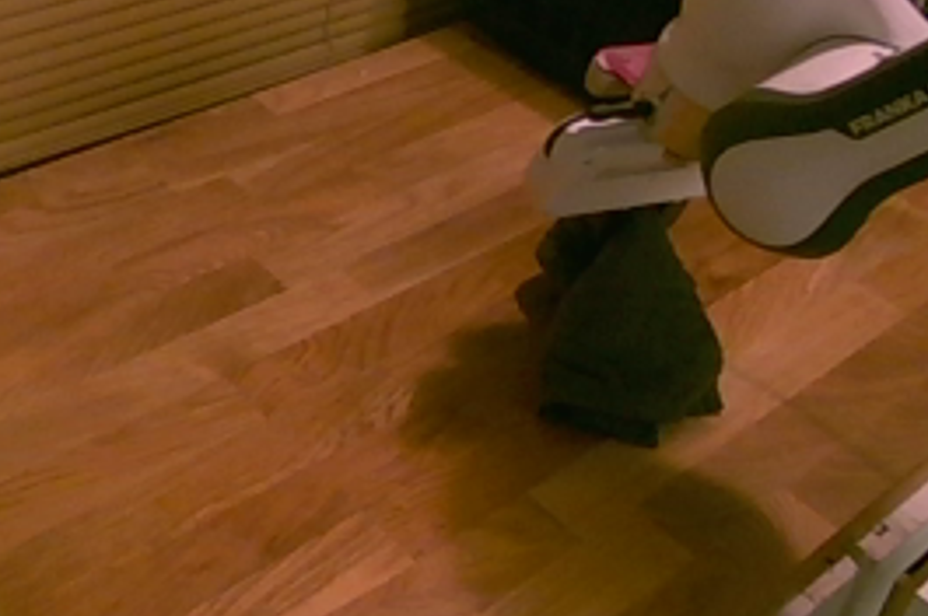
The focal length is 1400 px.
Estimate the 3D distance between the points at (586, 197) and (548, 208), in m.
0.03
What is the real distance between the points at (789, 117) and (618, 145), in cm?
18.0
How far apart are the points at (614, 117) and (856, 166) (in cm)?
20.4
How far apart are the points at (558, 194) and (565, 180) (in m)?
0.01
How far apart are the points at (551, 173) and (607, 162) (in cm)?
3.8
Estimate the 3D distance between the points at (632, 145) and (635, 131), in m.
0.01
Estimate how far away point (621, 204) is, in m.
0.95
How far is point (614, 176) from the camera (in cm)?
92.6
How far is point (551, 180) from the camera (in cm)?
92.2
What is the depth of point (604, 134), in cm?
90.3
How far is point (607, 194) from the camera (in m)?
0.94
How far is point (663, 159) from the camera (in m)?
0.92
